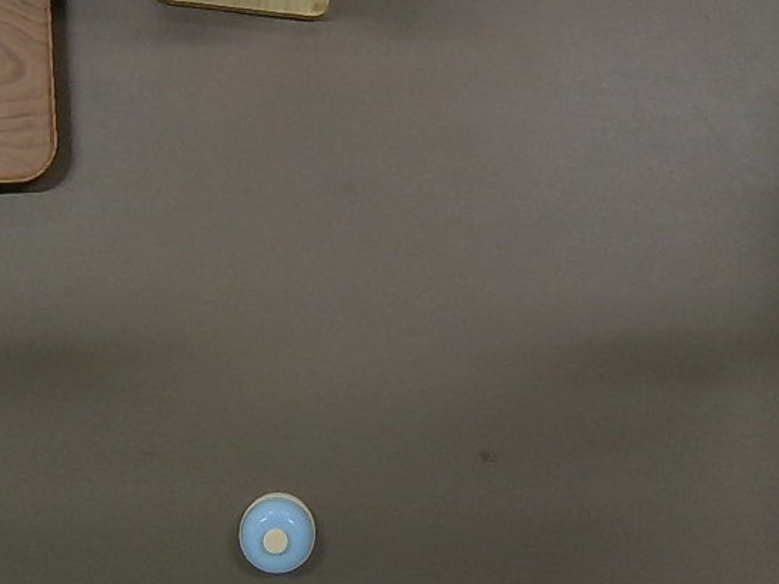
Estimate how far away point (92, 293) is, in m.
0.849
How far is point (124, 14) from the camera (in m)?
0.874
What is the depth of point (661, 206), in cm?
85.2
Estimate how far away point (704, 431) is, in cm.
84.1
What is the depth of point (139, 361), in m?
0.843
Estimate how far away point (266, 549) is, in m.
0.797
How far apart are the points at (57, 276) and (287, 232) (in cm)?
20.3
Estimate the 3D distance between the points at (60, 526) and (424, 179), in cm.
43.3
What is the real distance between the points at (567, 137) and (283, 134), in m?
0.251
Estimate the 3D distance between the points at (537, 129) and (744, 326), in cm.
24.7
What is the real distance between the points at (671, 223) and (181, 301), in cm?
43.1
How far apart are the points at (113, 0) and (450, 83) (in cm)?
31.0
